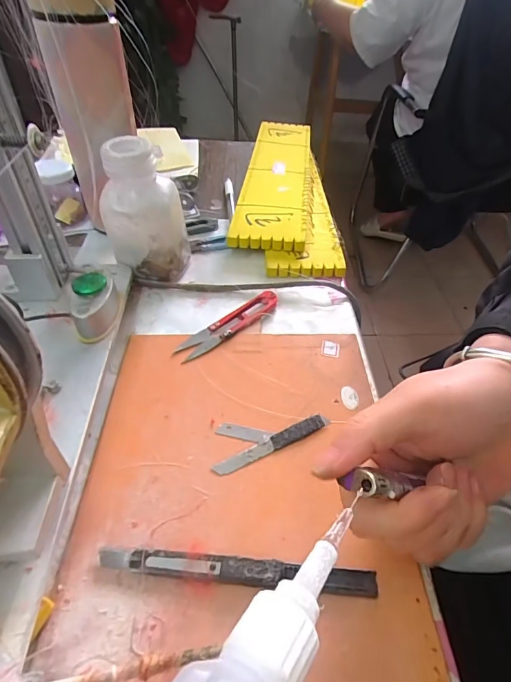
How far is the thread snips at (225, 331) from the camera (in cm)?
34.3
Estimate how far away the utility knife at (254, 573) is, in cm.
21.0
